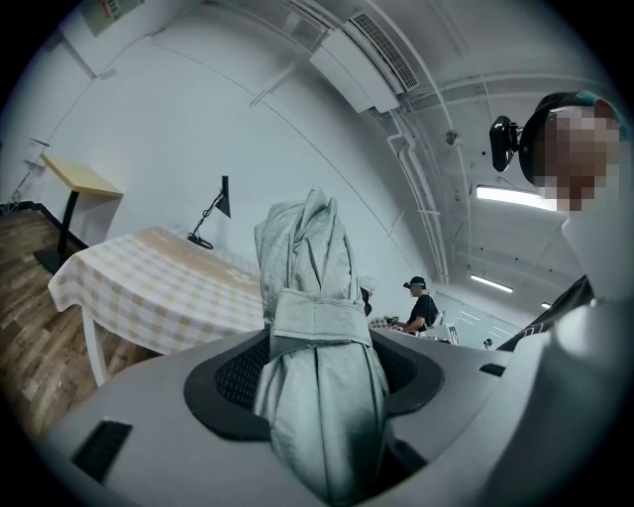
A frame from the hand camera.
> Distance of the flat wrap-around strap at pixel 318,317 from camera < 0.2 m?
yes
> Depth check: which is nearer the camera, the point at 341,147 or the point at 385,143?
point at 341,147
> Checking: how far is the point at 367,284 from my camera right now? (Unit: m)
1.85
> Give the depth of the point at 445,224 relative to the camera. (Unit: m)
2.09
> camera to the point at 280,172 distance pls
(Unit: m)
1.19
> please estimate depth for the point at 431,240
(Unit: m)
2.20
